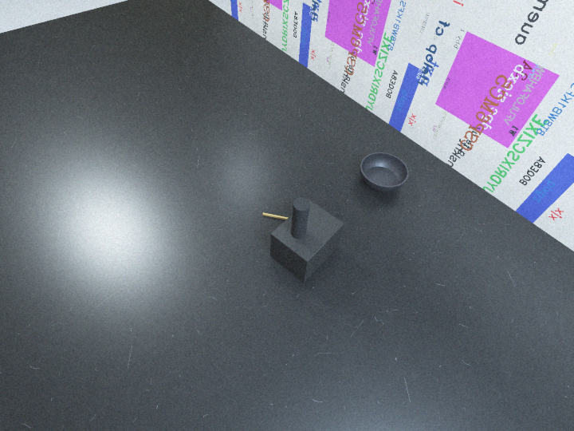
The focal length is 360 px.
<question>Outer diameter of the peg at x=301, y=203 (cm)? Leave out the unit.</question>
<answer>2.3</answer>
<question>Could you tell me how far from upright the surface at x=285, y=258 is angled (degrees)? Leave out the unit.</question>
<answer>0</answer>
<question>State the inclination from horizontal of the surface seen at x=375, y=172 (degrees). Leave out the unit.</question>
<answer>0</answer>
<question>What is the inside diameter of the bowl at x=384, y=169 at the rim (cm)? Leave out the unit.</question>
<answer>8.4</answer>
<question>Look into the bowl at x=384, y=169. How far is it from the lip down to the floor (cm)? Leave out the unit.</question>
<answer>2.6</answer>
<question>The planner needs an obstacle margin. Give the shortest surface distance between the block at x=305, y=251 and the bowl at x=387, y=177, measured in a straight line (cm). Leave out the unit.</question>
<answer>13.2</answer>
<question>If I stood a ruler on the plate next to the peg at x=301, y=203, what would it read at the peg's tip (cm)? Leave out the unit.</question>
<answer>6.8</answer>
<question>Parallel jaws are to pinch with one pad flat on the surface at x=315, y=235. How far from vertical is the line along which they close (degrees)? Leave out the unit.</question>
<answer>0</answer>
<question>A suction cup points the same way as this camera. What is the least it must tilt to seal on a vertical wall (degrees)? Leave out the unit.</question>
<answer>53</answer>
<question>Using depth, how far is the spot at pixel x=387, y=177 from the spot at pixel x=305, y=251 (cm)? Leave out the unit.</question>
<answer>27.3</answer>
